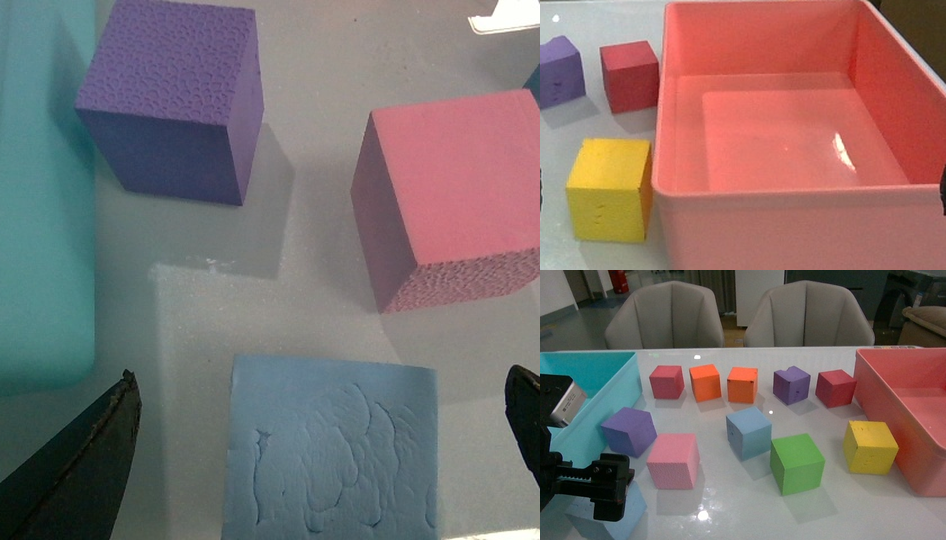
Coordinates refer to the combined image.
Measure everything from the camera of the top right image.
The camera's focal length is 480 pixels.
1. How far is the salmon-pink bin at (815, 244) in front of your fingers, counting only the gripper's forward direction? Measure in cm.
16.1 cm
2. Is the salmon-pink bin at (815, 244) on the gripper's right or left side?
right
